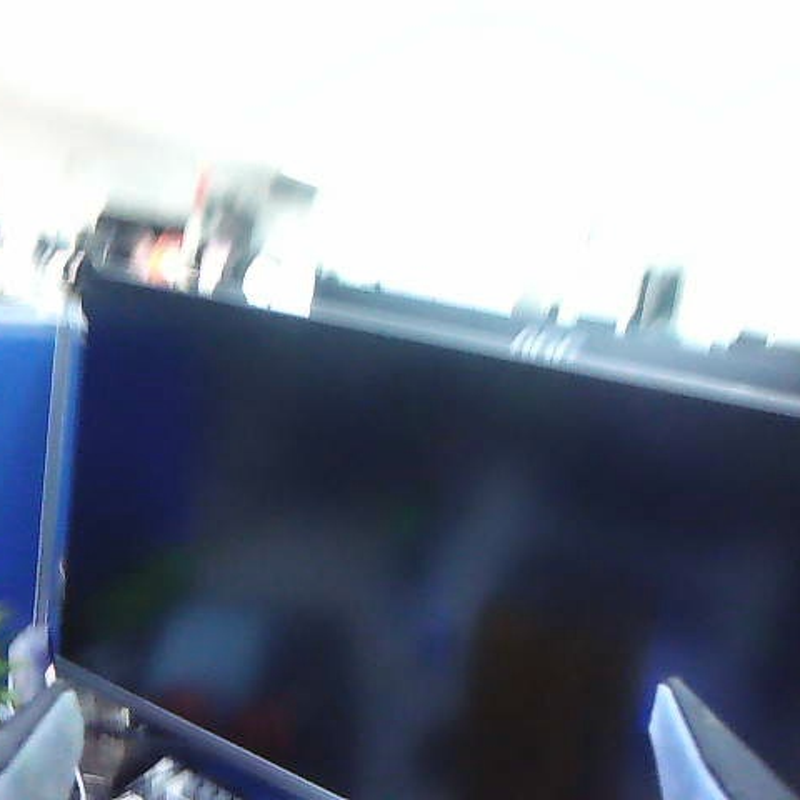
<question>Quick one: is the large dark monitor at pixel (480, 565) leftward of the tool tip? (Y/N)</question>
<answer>N</answer>
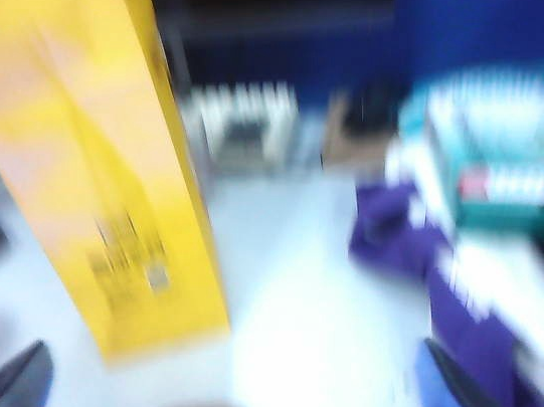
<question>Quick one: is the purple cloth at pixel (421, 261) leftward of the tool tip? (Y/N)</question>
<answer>N</answer>
